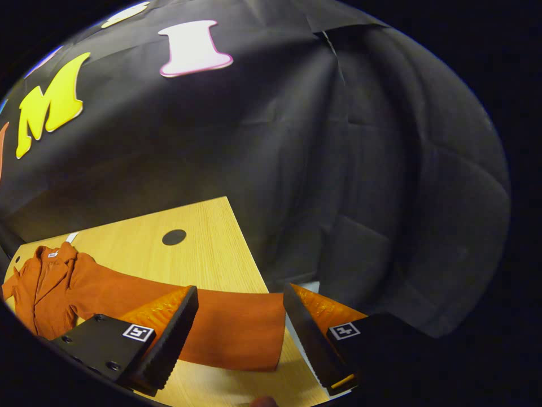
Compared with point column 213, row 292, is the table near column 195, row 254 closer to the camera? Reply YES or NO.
NO
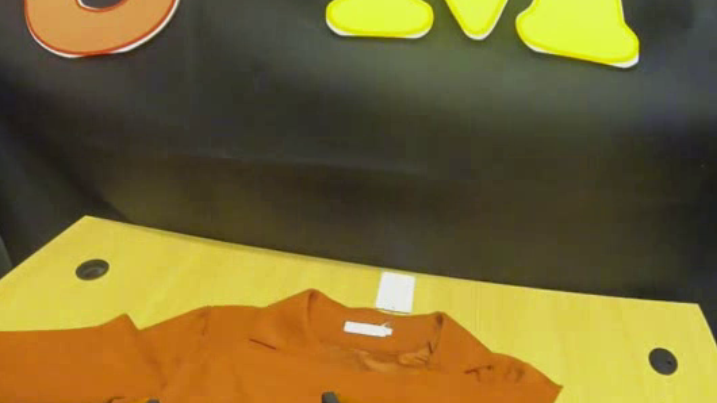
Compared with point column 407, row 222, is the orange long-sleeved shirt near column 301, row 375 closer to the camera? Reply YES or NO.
YES
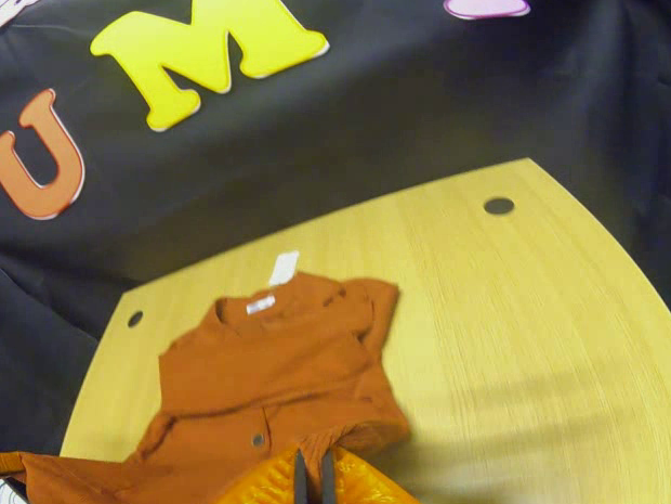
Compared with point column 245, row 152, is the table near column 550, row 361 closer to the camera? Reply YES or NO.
YES
